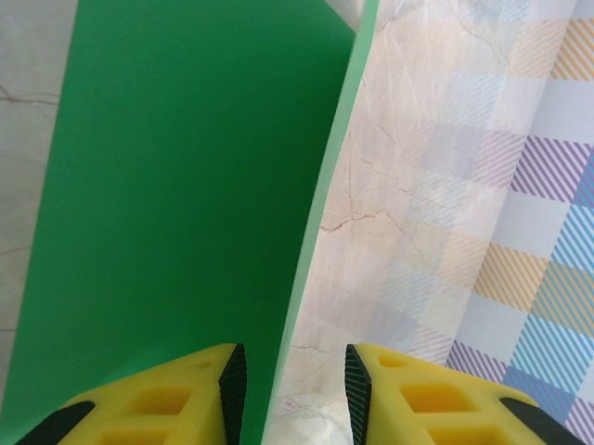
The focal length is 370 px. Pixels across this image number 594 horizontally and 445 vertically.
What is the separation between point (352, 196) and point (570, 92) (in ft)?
1.764

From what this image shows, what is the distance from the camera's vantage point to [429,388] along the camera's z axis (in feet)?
0.229

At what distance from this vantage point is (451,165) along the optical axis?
270mm

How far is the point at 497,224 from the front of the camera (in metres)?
0.572

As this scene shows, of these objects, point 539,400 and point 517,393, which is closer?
point 517,393

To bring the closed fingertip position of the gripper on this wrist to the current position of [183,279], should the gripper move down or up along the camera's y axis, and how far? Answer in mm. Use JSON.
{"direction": "up", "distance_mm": 19}

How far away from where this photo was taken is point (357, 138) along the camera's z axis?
0.154m

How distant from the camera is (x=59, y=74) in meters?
0.066

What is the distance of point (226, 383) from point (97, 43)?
71mm

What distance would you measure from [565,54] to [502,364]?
469 mm

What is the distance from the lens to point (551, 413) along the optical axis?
527 mm

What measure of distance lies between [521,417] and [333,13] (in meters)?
0.119

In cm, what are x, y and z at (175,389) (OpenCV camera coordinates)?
(-2.2, 3.2, 6.9)

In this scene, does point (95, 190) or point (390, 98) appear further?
point (390, 98)

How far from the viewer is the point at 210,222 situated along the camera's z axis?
0.105 metres

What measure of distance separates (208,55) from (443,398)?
3.59 inches

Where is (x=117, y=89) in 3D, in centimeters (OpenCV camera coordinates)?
(-3.6, -2.8, 7.4)

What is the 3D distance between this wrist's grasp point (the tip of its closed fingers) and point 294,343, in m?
0.076

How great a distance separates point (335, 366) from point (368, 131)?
136 mm

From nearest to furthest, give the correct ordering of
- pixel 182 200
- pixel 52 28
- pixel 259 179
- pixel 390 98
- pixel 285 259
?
pixel 52 28 → pixel 182 200 → pixel 259 179 → pixel 285 259 → pixel 390 98

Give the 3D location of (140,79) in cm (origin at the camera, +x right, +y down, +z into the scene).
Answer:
(-3.2, -3.1, 7.7)

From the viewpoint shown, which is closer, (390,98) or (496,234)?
(390,98)

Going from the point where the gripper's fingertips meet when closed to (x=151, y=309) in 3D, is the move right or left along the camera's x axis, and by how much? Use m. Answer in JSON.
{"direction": "left", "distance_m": 0.039}

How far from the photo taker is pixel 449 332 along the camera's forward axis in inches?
19.38

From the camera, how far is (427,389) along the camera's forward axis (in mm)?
70

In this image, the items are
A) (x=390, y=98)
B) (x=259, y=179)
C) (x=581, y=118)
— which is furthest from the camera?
(x=581, y=118)

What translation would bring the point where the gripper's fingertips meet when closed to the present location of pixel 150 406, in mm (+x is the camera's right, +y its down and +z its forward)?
(-28, 0, -23)
